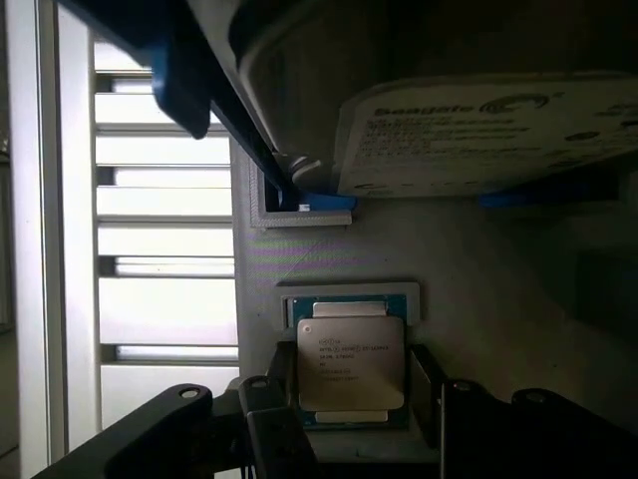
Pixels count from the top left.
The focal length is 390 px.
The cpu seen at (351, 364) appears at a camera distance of 15 cm.
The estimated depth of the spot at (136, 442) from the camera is 8 cm.
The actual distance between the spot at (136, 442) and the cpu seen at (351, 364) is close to 9 cm.
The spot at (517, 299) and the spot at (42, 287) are 21 cm apart.
